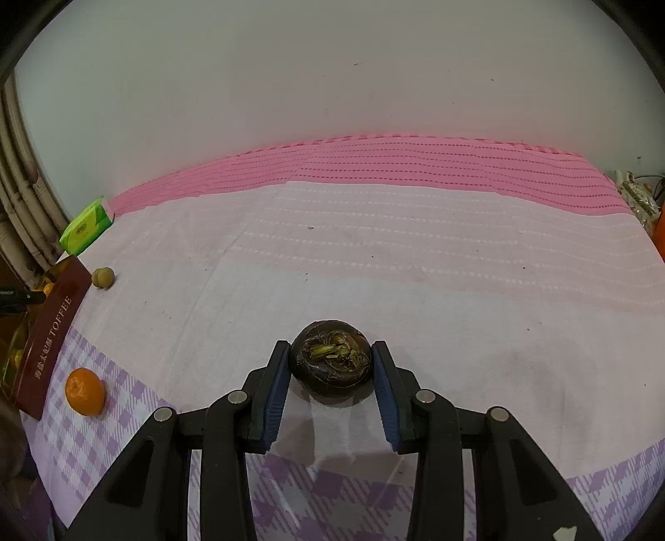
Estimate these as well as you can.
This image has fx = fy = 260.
(1) The dark brown round fruit at (331, 362) closer than point (351, 204)?
Solution: yes
(2) For this image, is the camera closer to point (134, 400) or not, when compared with point (454, 101)?
Solution: yes
(3) Depth estimate for point (245, 431), please.
Solution: roughly 65 millimetres
(4) Camera distance of point (262, 429)?
Solution: roughly 65 millimetres
